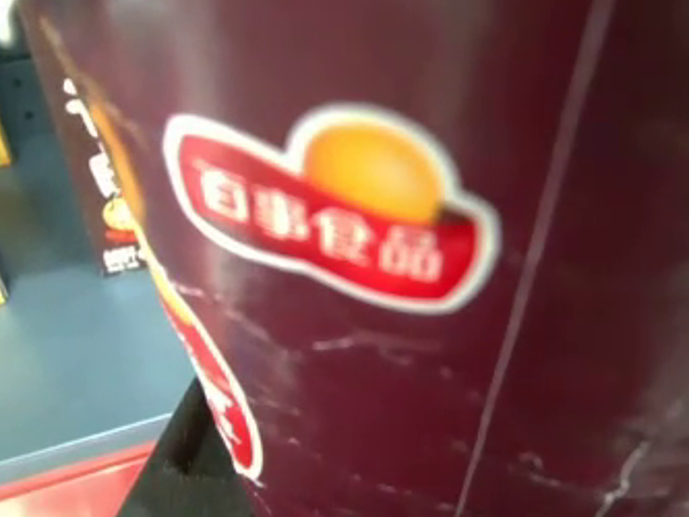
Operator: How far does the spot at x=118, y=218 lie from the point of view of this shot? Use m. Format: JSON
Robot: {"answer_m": 0.353}
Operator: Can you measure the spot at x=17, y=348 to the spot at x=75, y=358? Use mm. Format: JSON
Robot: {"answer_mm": 30}
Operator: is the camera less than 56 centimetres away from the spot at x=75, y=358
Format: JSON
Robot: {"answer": true}
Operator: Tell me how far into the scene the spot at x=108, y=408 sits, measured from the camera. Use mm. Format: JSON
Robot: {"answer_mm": 302}
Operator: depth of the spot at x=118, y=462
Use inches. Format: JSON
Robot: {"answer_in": 11.3}
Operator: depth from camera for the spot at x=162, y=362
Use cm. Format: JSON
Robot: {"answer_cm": 32.4}
